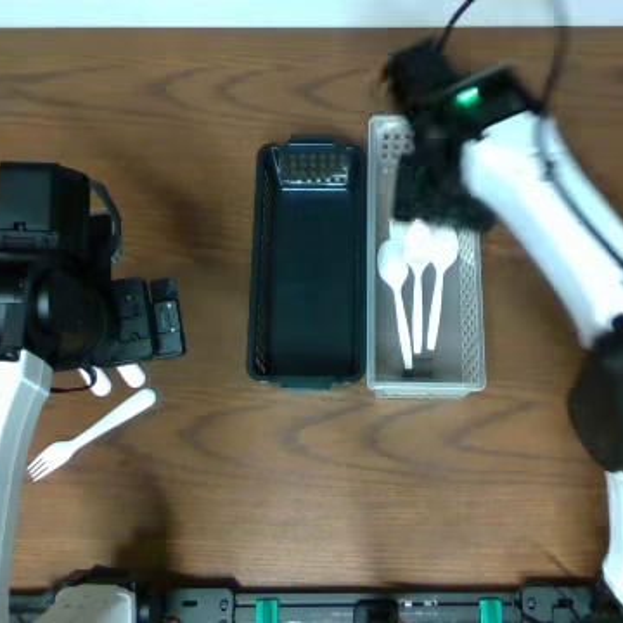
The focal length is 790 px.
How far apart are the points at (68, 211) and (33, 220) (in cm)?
3.1
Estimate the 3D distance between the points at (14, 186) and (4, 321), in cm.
11.5
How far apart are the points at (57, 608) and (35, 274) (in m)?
0.33
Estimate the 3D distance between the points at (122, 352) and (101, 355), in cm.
1.6
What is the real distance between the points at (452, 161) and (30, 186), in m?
0.32
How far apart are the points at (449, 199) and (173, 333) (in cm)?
27.4
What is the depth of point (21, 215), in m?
0.51
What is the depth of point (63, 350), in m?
0.54
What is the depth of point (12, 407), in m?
0.43
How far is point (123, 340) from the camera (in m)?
0.62
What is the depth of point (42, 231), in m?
0.51
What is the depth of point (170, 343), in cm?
63.6
